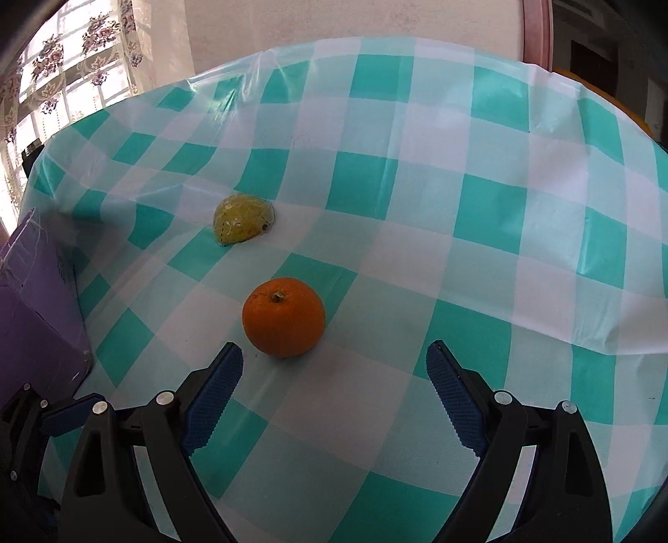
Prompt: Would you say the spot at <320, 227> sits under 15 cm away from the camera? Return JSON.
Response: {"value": false}

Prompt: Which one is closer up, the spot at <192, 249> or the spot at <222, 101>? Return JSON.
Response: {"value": "spot at <192, 249>"}

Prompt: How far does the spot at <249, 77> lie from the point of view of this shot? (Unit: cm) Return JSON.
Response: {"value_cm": 24.4}

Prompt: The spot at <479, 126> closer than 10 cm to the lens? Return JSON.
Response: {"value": false}

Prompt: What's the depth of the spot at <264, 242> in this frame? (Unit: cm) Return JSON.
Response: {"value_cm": 21.2}

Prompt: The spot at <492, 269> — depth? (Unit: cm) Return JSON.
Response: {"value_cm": 16.4}

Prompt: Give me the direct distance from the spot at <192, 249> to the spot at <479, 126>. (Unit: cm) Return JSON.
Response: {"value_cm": 28.2}

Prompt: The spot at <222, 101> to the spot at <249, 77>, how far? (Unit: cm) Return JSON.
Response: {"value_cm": 5.3}

